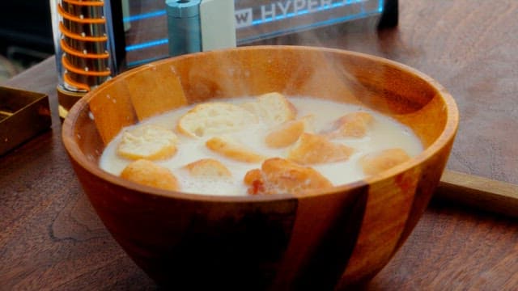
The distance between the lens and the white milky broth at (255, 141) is 56.6 cm.
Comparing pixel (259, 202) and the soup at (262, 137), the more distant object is the soup at (262, 137).
